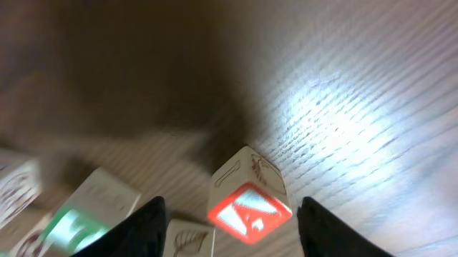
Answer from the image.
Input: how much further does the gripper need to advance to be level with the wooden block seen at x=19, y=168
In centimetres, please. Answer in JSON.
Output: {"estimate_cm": 3.0}
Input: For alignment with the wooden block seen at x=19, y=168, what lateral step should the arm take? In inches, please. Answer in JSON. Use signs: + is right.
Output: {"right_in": -4.4}
